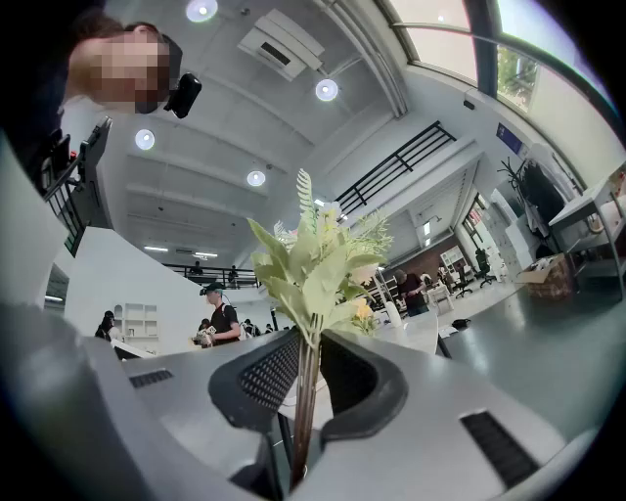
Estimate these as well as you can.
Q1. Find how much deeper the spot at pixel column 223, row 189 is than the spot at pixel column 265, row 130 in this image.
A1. 3.9 feet

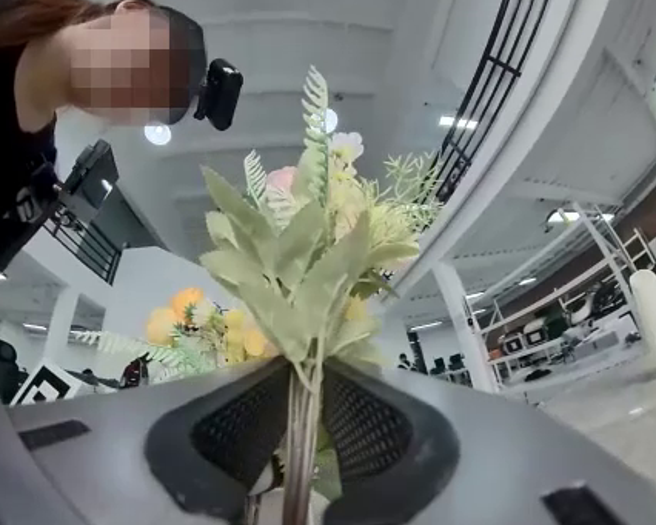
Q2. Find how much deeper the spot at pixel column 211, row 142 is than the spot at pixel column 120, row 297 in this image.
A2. 3.4 feet

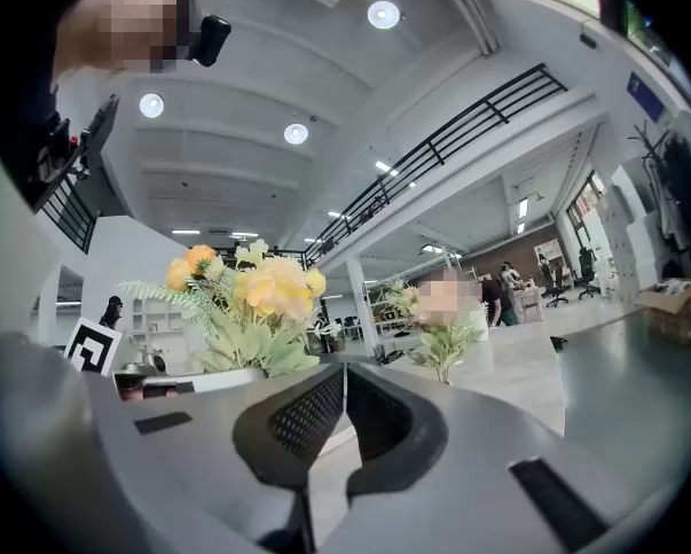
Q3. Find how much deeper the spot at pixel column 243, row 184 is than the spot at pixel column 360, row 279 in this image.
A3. 3.7 feet

